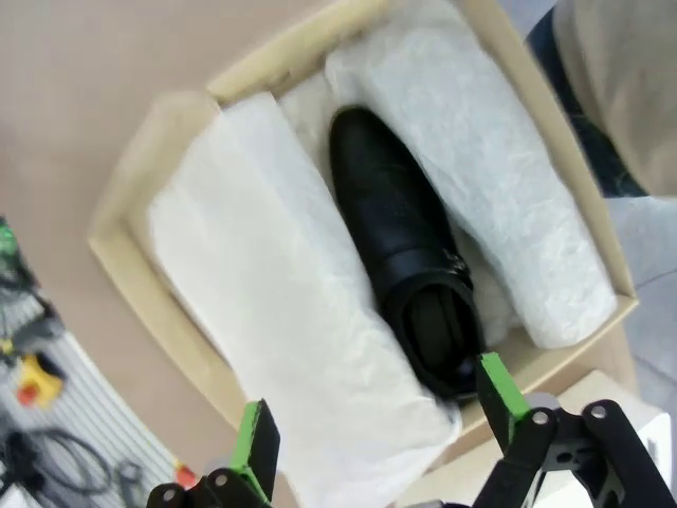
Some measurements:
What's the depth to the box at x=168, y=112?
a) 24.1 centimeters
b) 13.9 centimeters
a
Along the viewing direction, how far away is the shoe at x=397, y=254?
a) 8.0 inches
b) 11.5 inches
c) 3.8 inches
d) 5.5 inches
b
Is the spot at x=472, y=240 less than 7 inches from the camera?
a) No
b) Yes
a
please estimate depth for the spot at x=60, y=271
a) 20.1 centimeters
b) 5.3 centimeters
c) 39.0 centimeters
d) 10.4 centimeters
c
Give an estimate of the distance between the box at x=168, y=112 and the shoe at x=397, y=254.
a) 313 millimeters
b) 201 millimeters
b
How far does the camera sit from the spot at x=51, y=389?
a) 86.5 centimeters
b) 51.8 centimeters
b
